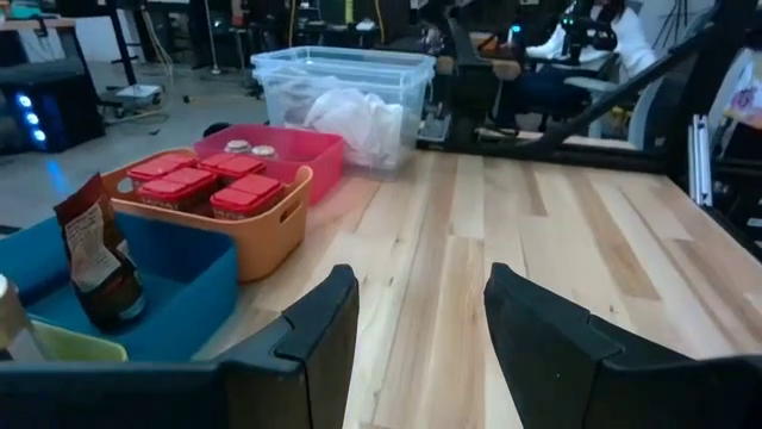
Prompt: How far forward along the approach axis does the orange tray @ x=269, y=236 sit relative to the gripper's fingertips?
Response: 9.9 in more.

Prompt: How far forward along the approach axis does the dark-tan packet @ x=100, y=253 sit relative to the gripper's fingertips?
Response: 7.0 in more.

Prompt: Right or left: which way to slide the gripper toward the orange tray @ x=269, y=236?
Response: The orange tray @ x=269, y=236? left.

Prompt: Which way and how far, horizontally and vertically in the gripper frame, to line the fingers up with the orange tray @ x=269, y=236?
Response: Aligning the claw with the orange tray @ x=269, y=236 in the tool frame takes 4.9 in left and 3.6 in down.

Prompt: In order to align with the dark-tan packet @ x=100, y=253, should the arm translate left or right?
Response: That's left.

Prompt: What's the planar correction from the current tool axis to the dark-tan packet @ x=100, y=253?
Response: Move the gripper 9.3 in left and 2.9 in down.

